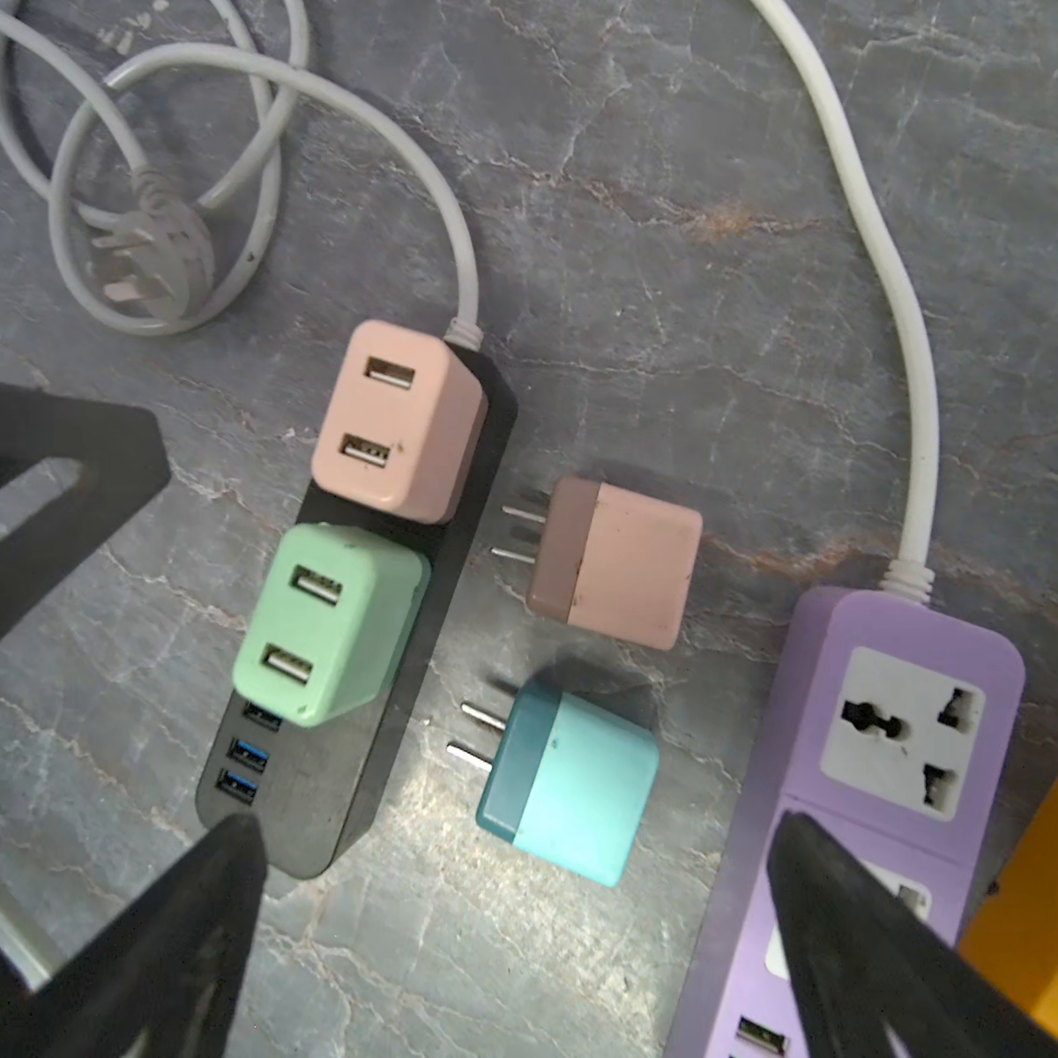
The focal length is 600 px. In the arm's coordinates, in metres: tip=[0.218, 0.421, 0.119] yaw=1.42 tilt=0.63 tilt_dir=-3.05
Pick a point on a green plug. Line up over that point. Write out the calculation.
Green plug: at (343, 585)
Spot straight below the gripper: (553, 734)
Gap right in the picture ≈ -0.043 m
Gap up in the picture ≈ 0.039 m
Picture right, in the arm's axes = (cos(yaw), sin(yaw)) = (cos(1.42), sin(1.42)) = (0.150, 0.989)
Picture up, in the arm's axes = (-sin(yaw), cos(yaw)) = (-0.989, 0.150)
Move = gap right × picture right + gap up × picture up = -0.043 × (0.150, 0.989) + 0.039 × (-0.989, 0.150) = (-0.045, -0.037) m
Goal = tip + move = (0.218, 0.421) + (-0.045, -0.037) = (0.173, 0.384) m
Length of the move = √((-0.045)² + (-0.037)²) = 0.058 m
Lined up before the move (within 0.02 m)? 0.058 ≥ 0.02, so no
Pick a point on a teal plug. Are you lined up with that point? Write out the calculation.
Teal plug: at (572, 773)
Spot straight below the gripper: (553, 734)
Gap right in the picture ≈ 0.006 m
Gap up in the picture ≈ -0.010 m
Picture right, in the arm's axes = (cos(yaw), sin(yaw)) = (cos(1.42), sin(1.42)) = (0.150, 0.989)
Picture up, in the arm's axes = (-sin(yaw), cos(yaw)) = (-0.989, 0.150)
Move = gap right × picture right + gap up × picture up = 0.006 × (0.150, 0.989) + (-0.010) × (-0.989, 0.150) = (0.011, 0.004) m
Goal = tip + move = (0.218, 0.421) + (0.011, 0.004) = (0.229, 0.425) m
Length of the move = √(0.011² + 0.004²) = 0.012 m
Lined up (within 0.02 m)? 0.012 < 0.02, so yes
